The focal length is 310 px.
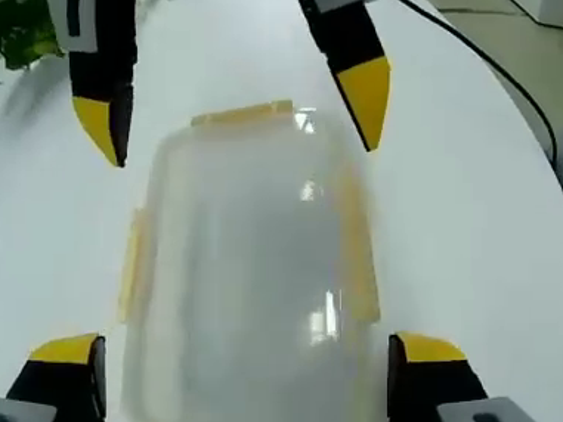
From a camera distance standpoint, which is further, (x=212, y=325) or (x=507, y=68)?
(x=507, y=68)

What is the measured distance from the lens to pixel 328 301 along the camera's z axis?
189 millimetres

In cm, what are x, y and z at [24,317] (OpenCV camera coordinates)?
(-25.6, 11.4, 22.3)

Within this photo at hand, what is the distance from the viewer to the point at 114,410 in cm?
17.4

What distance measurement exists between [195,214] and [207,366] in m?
0.115

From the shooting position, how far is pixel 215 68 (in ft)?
1.046

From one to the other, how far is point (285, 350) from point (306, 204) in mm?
101

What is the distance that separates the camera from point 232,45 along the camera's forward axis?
1.104 feet

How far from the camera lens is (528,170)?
0.194m

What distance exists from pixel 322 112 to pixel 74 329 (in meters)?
0.285

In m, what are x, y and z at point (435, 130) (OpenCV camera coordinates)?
(0.126, -0.063, 0.228)

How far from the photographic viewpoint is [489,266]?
0.174 metres

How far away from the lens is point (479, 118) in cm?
22.4

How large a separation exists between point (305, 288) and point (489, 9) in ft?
7.904

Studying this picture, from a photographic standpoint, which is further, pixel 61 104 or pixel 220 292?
pixel 61 104

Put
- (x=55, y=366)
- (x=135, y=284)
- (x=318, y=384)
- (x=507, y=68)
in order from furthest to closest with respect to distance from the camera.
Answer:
(x=507, y=68) → (x=135, y=284) → (x=318, y=384) → (x=55, y=366)

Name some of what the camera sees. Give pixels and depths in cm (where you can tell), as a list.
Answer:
- clear plastic food container [238,292]
- black cable [470,45]
- white table [491,189]: 19.6 cm

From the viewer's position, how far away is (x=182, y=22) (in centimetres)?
39.8
